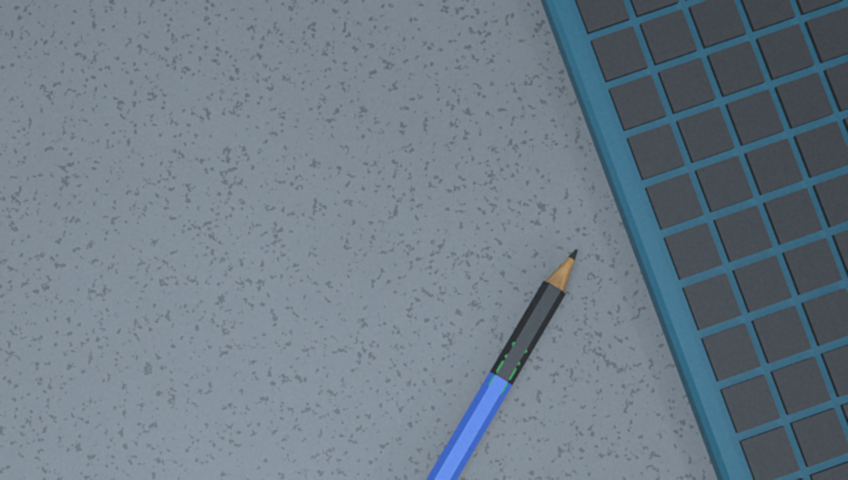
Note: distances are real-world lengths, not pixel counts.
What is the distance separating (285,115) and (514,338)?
0.119 meters

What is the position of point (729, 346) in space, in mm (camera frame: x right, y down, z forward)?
(107, 37, 448)

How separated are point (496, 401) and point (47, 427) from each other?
6.41 inches

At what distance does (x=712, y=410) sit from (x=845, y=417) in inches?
1.83

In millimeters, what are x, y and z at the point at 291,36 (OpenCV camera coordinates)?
(-50, -76, 478)

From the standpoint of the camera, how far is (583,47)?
46.3 centimetres

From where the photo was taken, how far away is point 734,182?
454mm

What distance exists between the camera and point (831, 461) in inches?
17.56

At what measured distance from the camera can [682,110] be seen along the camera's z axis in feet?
1.506

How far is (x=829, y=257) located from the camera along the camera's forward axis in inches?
17.76

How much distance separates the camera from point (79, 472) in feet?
1.509

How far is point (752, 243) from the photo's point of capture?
452 millimetres

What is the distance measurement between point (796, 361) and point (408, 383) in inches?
5.44

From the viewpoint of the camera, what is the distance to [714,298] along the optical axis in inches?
17.70

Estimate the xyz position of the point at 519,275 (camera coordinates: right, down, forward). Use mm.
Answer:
(35, 13, 468)

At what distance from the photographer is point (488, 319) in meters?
0.466

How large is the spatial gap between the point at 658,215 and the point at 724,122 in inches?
1.64
